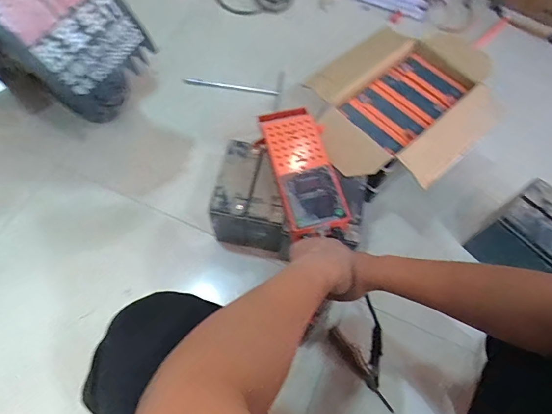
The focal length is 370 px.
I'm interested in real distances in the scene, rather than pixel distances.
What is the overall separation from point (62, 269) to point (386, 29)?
0.918 meters

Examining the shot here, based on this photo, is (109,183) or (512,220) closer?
(512,220)

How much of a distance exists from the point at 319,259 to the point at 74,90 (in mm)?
539

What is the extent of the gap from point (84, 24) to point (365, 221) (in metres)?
0.739

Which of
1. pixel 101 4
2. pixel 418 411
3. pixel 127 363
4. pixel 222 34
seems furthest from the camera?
pixel 222 34

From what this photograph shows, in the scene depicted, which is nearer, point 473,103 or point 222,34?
point 473,103

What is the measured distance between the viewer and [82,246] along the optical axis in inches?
34.98

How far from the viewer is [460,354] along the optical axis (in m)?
0.789

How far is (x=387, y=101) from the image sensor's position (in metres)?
0.868

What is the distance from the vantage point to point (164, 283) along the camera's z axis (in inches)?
33.25

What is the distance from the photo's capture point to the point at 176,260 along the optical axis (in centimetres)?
84.9

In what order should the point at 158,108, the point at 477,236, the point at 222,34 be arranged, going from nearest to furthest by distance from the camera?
the point at 477,236
the point at 158,108
the point at 222,34

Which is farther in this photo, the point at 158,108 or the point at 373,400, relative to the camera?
the point at 158,108

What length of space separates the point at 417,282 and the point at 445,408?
480mm

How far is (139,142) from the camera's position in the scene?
3.043ft

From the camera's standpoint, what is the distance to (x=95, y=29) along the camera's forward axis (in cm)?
63.9

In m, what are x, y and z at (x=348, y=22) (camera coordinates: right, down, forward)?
(0.232, -0.593, 1.197)

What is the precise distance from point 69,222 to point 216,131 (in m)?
0.482

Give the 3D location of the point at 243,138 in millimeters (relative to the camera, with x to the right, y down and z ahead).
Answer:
(-100, -210, 1134)

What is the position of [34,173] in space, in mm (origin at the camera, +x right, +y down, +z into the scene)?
(-590, -82, 909)

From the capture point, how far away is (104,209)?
2.980 ft

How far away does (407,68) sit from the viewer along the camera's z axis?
0.904 metres

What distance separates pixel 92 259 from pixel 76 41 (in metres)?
0.486
